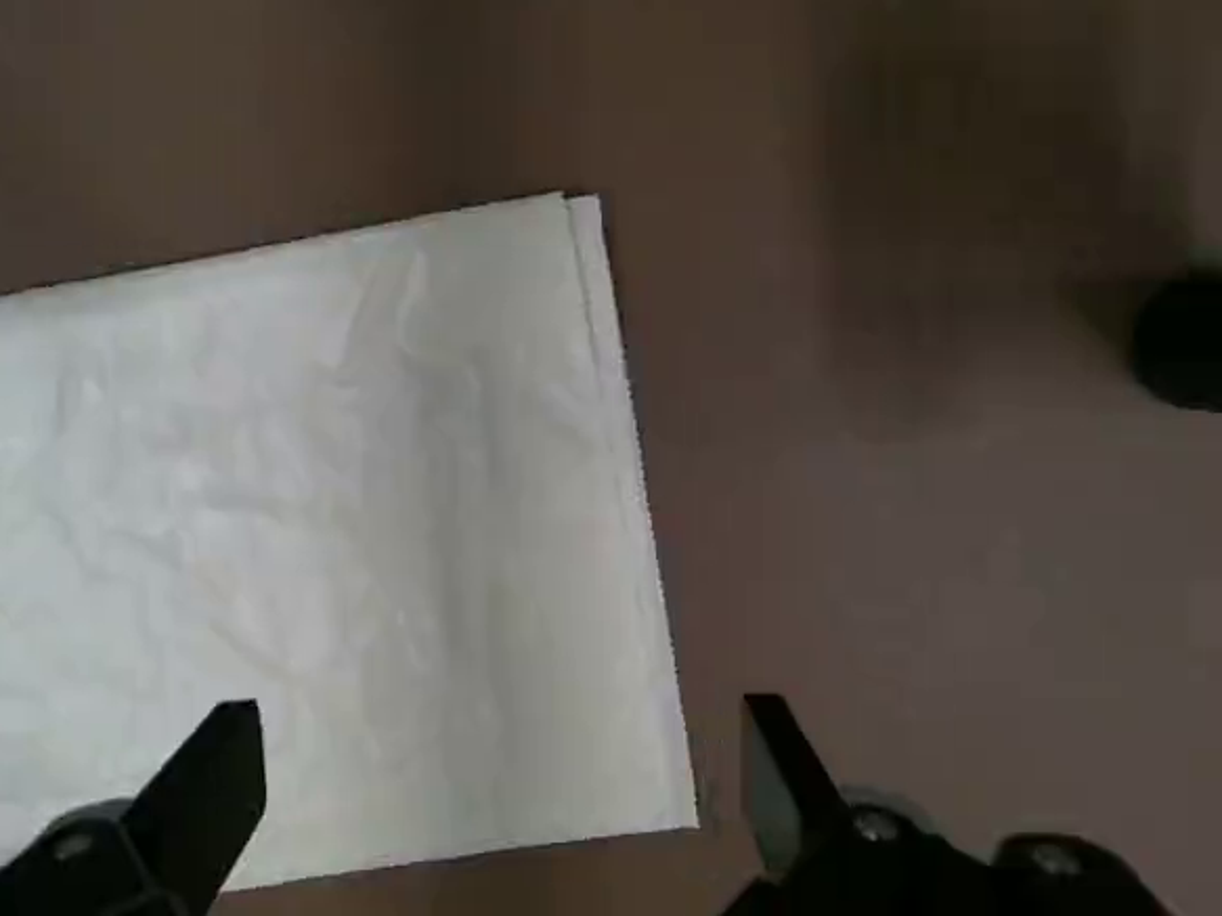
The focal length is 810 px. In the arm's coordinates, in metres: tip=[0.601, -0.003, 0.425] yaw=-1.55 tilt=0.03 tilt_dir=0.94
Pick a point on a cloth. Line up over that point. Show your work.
Cloth: pixel (321, 476)
Going straight down, the gripper lands at: (556, 437)
Offset right in the picture ≈ -0.163 m
Offset up in the picture ≈ -0.026 m
Picture right, in the arm's axes = (cos(yaw), sin(yaw)) = (cos(-1.55), sin(-1.55)) = (0.021, -1.000)
Picture up, in the arm's axes = (-sin(yaw), cos(yaw)) = (1.000, 0.021)
Move = offset right * picture right + offset up * picture up = -0.163 * (0.021, -1.000) + (-0.026) * (1.000, 0.021) = (-0.029, 0.162) m
Target = tip + move = (0.601, -0.003) + (-0.029, 0.162) = (0.572, 0.159) m
Distance to move = sqrt((-0.029)^2 + 0.162^2) = 0.165 m
Lined up before moving (within 0.02 m)? 0.165 >= 0.02, so no
